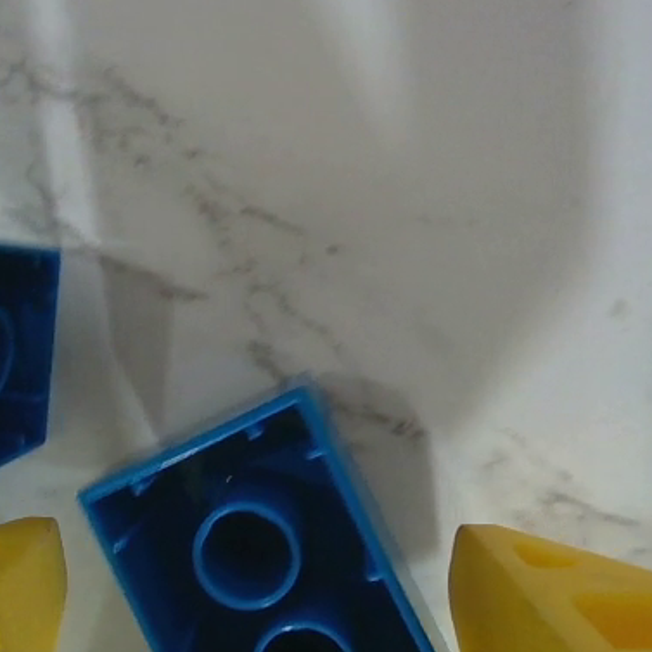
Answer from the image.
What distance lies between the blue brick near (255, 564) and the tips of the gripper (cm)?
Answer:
~0.5 centimeters
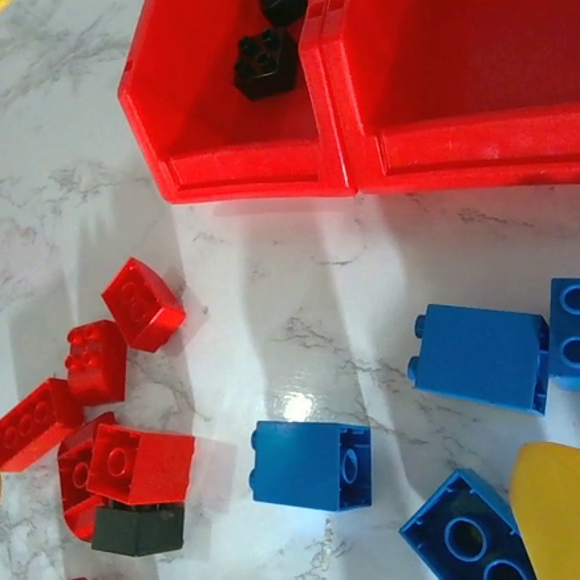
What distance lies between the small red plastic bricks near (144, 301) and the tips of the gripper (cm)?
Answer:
~21.4 centimeters
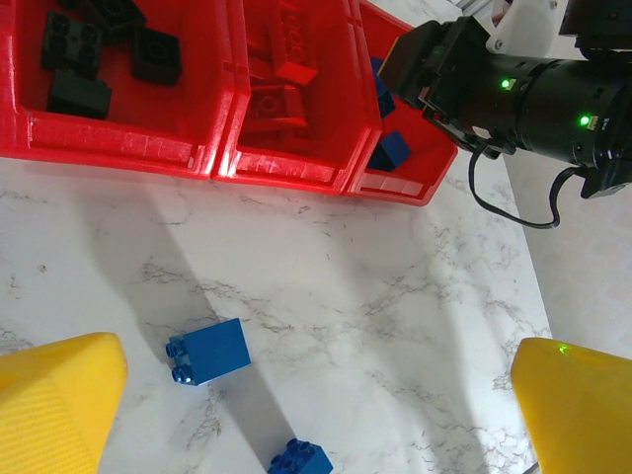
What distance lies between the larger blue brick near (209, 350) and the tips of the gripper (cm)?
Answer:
~16.5 centimeters
